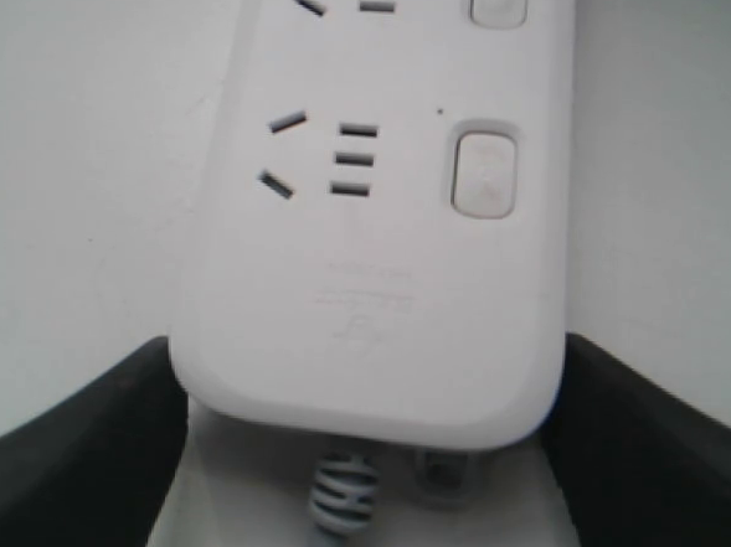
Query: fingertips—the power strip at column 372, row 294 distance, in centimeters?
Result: 3.1
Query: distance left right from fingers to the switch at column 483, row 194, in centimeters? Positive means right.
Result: 1.9
